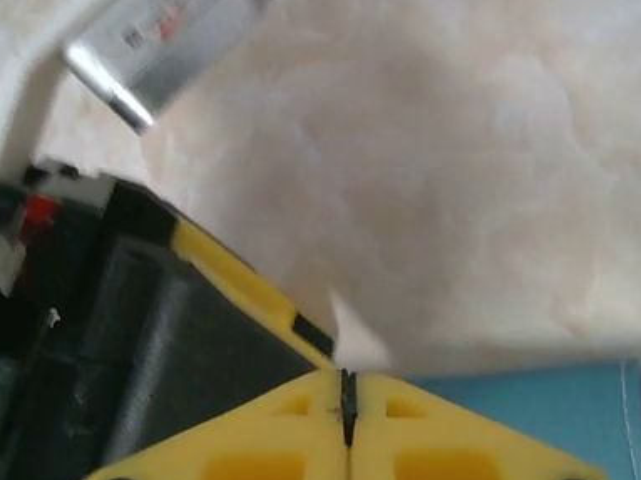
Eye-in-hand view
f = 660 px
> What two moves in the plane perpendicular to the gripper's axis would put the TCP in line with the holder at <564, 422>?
The gripper should go 4.7 centimeters to the right and 4.2 centimeters down.
